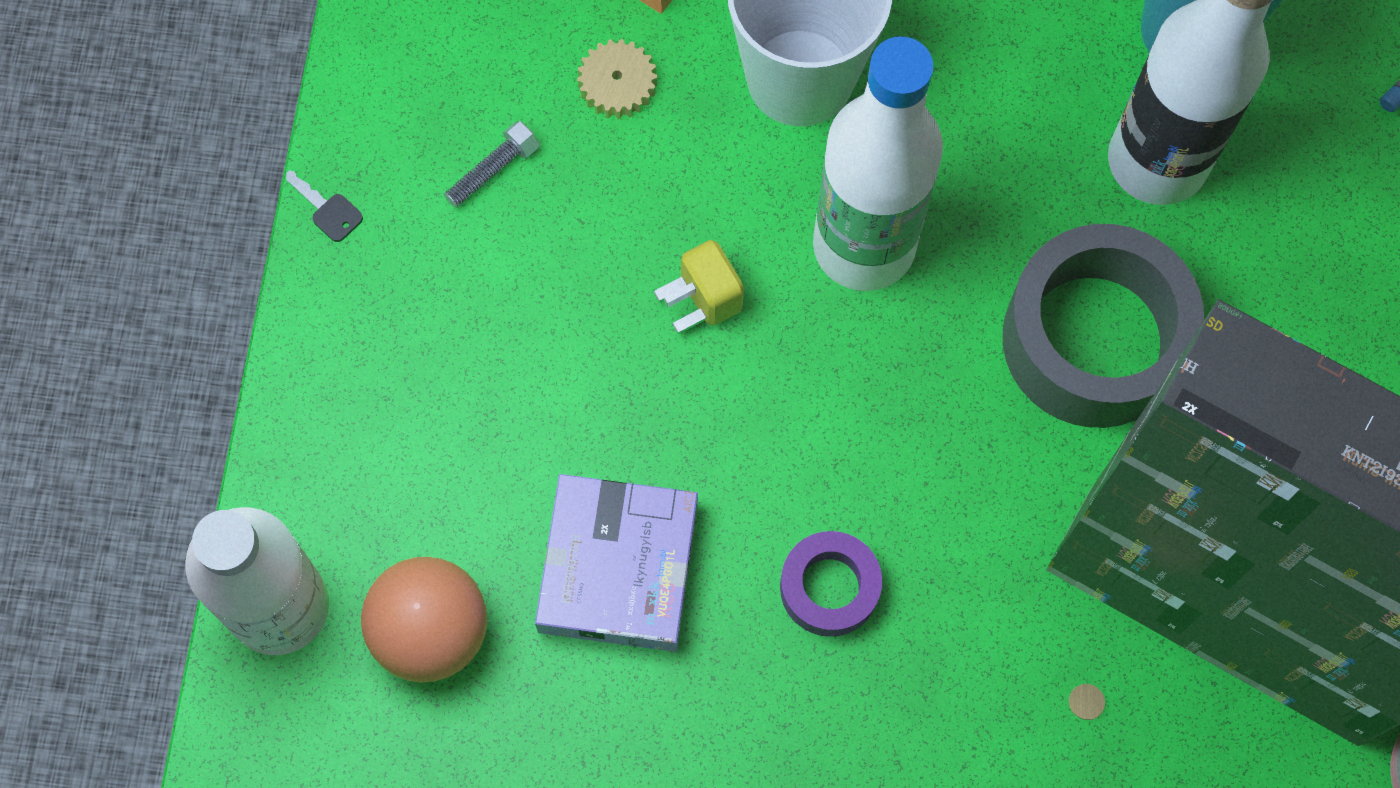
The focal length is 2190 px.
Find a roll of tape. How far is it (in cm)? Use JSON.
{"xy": [1123, 267], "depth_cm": 124.1}
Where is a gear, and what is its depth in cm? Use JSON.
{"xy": [621, 68], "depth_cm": 129.2}
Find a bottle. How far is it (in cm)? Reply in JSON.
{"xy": [879, 172], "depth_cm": 111.6}
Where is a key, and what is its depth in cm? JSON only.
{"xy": [329, 210], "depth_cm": 127.2}
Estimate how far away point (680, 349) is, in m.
1.25
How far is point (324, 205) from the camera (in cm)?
127.3
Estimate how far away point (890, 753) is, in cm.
118.2
